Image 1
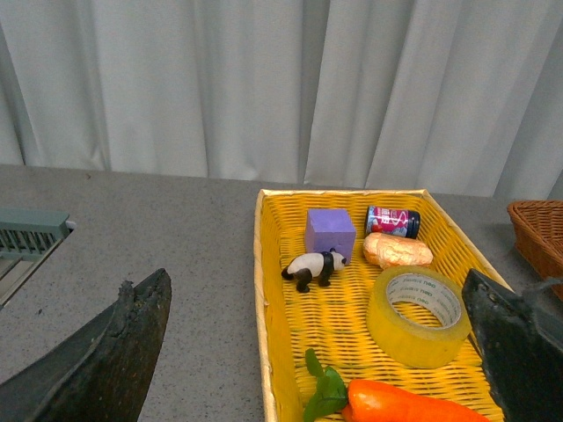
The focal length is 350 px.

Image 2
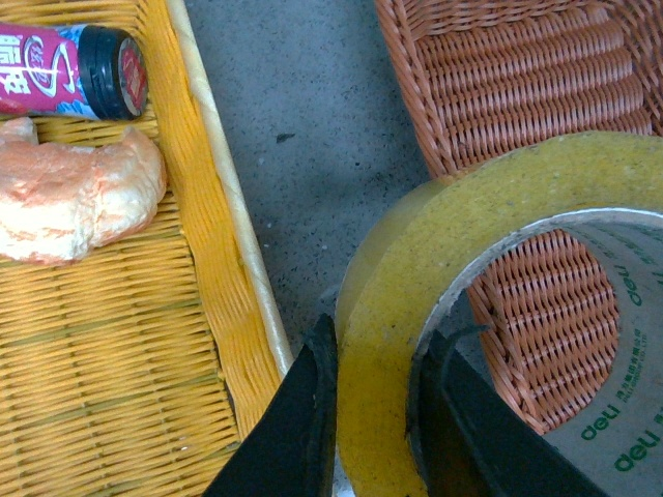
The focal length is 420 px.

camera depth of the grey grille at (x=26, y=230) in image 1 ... 57.9 cm
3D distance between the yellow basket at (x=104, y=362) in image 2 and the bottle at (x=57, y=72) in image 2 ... 15.4 cm
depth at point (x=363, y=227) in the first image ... 59.6 cm
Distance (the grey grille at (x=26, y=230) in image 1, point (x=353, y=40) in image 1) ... 62.6 cm
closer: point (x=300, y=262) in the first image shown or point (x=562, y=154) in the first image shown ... Point (x=300, y=262) in the first image shown
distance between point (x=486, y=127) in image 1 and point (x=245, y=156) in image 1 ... 45.8 cm
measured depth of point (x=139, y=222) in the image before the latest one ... 59.6 cm
